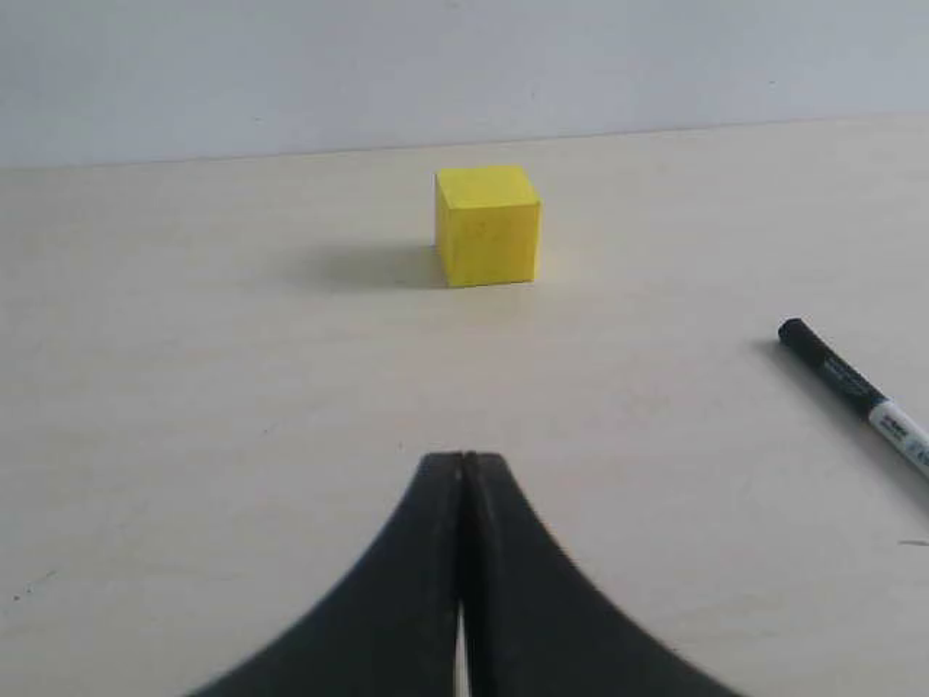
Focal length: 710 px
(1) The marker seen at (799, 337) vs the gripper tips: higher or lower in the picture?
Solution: higher
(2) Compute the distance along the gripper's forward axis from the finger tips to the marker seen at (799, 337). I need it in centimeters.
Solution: 28.2 centimeters
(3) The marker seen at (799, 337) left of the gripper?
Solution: no
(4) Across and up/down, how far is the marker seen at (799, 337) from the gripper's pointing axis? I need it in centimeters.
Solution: right 19.2 centimeters, then down 8.5 centimeters
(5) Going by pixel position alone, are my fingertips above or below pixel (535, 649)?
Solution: above
